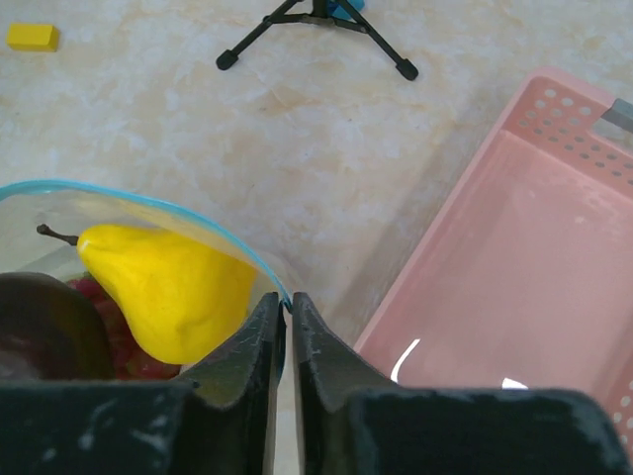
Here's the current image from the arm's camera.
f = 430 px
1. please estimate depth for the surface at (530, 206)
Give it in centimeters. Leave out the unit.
39.9
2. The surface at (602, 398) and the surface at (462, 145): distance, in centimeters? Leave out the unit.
24.8
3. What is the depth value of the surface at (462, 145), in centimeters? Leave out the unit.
41.5
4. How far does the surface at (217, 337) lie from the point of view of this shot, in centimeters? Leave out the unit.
19.8
